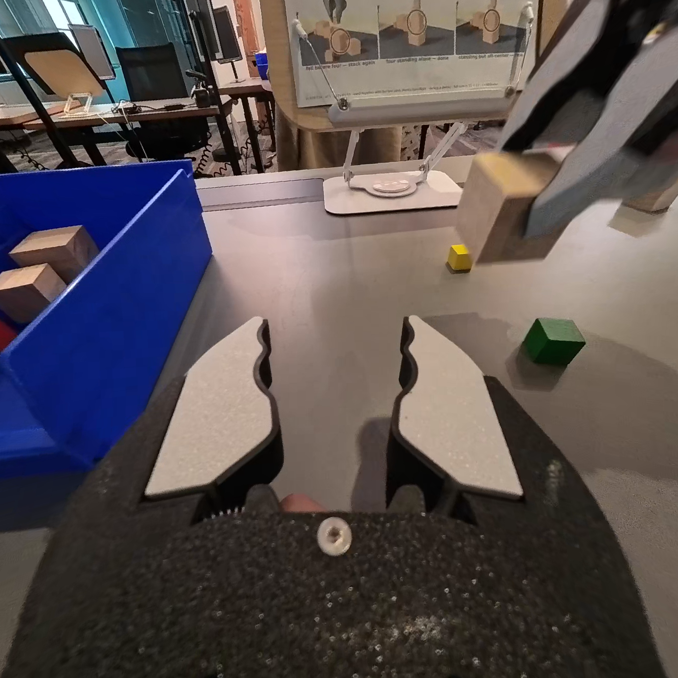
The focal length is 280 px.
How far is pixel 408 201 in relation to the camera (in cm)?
44.4

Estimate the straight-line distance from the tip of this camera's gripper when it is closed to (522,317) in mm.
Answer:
203

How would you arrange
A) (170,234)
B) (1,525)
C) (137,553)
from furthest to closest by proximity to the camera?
1. (170,234)
2. (1,525)
3. (137,553)

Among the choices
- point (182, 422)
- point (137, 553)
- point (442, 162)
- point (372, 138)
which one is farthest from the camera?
point (372, 138)

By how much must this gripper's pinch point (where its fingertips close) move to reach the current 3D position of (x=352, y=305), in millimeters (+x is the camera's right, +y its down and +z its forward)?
(14, -23, 139)

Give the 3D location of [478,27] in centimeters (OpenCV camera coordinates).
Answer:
(15.5, -34.6, 31.6)

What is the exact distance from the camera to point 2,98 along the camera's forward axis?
7.971 feet

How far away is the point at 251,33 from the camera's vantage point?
3.561m

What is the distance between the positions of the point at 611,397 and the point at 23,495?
0.386 m

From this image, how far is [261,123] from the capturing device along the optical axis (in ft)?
10.939

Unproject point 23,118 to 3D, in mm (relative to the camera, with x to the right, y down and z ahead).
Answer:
(-1986, -1384, 1789)

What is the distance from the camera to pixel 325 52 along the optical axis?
0.311 metres

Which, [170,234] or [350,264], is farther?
[350,264]

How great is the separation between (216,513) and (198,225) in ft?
1.097

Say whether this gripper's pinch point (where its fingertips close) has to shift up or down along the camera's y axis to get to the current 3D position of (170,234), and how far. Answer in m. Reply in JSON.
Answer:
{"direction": "up", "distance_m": 0.082}

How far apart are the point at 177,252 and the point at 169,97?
301.1 centimetres

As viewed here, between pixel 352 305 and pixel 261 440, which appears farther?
pixel 352 305

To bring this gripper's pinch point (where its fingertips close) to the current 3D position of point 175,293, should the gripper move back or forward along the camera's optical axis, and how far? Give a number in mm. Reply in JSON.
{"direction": "forward", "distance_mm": 118}

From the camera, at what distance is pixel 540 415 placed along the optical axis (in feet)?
0.627

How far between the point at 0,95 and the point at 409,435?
430.7 centimetres

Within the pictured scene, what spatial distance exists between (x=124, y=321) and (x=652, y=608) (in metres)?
0.314

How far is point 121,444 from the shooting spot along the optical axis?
69 millimetres

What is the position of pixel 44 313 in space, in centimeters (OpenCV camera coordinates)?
(-13.4, -1.1, 12.9)

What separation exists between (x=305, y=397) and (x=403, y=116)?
1.111 feet

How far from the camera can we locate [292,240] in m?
0.384

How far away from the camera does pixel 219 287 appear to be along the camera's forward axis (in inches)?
12.43

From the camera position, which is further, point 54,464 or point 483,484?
point 54,464
